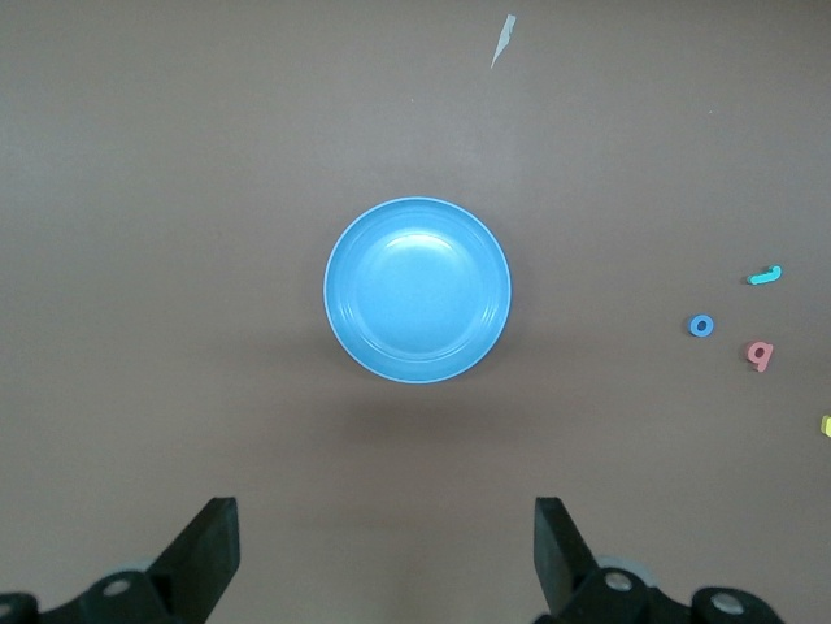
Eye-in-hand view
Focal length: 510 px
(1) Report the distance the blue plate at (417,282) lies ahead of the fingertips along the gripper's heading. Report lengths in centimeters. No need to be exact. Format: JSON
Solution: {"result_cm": 39}
